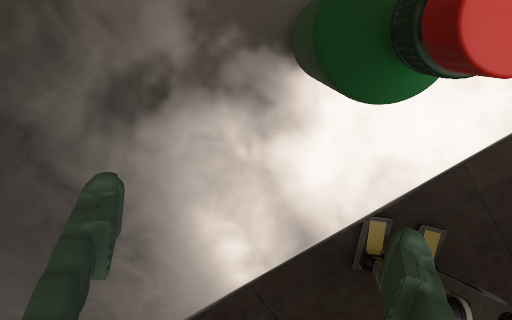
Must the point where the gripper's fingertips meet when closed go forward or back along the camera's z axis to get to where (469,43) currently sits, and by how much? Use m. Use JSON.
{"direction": "back", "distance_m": 0.092}

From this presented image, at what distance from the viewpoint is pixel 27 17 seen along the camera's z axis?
29.0 cm

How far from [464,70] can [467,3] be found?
1.8 centimetres

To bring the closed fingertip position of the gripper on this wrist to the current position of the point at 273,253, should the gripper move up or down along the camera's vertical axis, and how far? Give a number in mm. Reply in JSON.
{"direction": "down", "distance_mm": 57}

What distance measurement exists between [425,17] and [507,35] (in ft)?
0.071

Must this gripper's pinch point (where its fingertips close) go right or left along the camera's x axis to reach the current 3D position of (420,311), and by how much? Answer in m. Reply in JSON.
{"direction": "right", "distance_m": 0.056}

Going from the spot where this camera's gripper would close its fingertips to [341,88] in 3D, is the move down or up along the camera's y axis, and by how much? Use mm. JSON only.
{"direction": "up", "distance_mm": 67}

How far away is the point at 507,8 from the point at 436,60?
0.071ft

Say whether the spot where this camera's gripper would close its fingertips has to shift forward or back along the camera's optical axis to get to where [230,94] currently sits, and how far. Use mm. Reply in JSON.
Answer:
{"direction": "forward", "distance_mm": 132}

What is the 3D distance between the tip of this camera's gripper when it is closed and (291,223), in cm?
17.2

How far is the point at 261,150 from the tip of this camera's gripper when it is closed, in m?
0.152

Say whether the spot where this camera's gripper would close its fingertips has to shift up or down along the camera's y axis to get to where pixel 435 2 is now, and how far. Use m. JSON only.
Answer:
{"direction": "up", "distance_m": 0.073}

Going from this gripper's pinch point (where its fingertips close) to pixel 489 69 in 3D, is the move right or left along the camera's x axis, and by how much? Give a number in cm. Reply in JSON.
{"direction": "right", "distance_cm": 5.4}

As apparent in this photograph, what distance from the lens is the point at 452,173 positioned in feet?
4.162

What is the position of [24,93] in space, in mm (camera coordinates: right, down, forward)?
(-198, -57, 308)

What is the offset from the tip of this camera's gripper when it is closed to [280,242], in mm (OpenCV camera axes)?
(24, 46, 173)

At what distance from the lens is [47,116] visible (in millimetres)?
314

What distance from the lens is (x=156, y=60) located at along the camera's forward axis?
0.979 ft

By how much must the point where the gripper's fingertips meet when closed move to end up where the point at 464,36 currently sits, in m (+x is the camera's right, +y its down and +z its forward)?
(0.047, -0.061, -0.093)

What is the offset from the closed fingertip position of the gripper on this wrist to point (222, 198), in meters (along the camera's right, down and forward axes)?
(-0.031, 0.002, 0.160)
